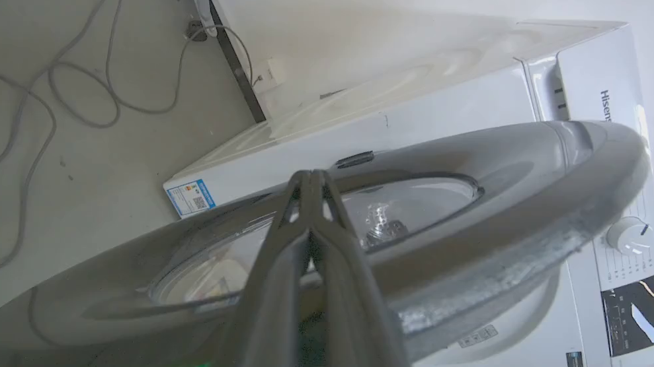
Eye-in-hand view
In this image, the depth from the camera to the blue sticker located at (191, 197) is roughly 70.4 centimeters.
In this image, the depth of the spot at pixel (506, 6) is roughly 84.7 centimeters.
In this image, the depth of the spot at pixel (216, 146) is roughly 94.3 centimeters.
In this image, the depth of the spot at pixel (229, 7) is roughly 106.8 centimeters.
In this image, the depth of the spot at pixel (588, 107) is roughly 45.7 centimeters.
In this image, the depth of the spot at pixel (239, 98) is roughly 110.6 centimeters.
